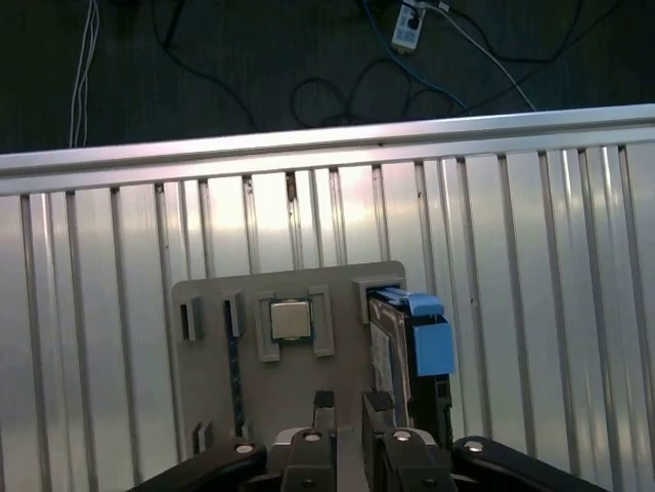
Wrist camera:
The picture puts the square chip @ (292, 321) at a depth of 35cm.
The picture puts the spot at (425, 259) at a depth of 38cm.
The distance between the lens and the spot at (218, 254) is 37cm.
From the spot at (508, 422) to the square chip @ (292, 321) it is 22cm.
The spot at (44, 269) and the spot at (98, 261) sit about 5cm from each other.
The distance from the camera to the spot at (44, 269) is 36cm.
